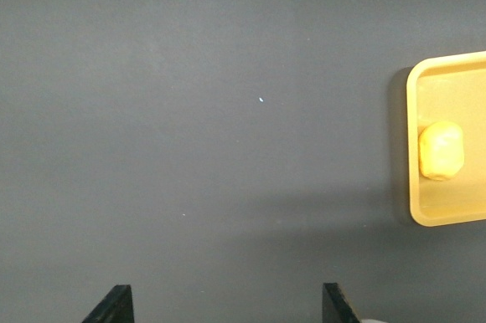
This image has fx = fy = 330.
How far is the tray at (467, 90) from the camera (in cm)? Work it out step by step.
Physical span ~ 26.2 cm
Edges: (460, 54), (464, 220)
Span in the image = sqrt((464 - 460)**2 + (220 - 54)**2) = 166 px
Depth = focal length * physical span / span in the image = 330 * 26.2 / 166 = 52.1 cm
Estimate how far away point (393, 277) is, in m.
0.57
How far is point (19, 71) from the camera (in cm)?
49.0
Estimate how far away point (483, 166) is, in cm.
53.3
